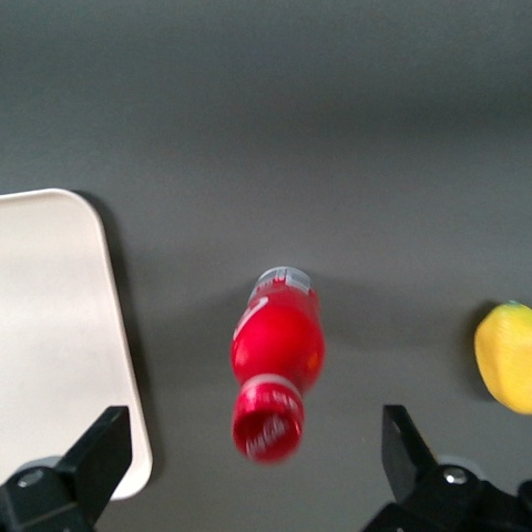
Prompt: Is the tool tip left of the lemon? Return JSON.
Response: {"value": true}

